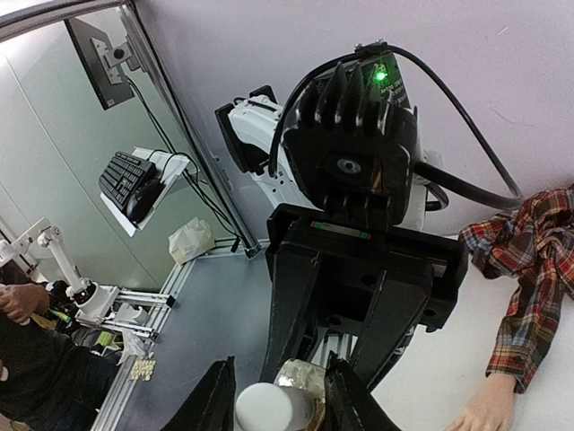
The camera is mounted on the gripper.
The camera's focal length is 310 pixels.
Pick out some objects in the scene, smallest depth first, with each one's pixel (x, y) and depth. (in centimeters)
1. black monitor: [111, 86]; 55.1 cm
2. black computer mouse: [141, 201]; 57.4 cm
3. white plastic bag: [133, 344]; 71.6 cm
4. black keyboard: [125, 173]; 74.2 cm
5. white plastic bag: [195, 239]; 95.2 cm

